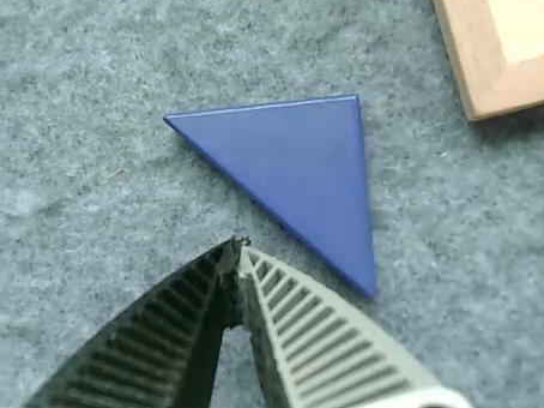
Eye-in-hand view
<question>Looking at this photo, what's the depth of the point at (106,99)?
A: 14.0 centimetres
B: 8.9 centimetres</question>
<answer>A: 14.0 centimetres</answer>
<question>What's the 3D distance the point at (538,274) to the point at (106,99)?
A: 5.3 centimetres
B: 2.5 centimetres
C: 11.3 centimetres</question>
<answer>C: 11.3 centimetres</answer>
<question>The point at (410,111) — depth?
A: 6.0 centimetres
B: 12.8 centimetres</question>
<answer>B: 12.8 centimetres</answer>
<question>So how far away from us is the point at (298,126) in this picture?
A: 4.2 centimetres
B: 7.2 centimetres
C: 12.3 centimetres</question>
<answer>C: 12.3 centimetres</answer>
